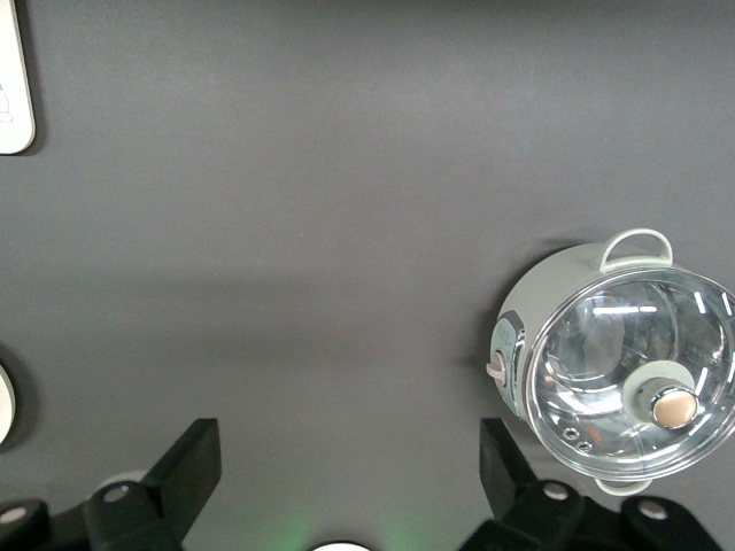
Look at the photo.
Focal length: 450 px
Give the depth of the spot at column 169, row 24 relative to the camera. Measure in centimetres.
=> 49.7
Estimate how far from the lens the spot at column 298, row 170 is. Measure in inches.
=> 21.1
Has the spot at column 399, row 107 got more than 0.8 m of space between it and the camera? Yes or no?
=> No.
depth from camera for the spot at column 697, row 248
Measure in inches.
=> 21.8
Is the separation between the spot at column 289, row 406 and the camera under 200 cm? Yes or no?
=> Yes.
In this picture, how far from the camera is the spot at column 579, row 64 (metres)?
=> 0.502
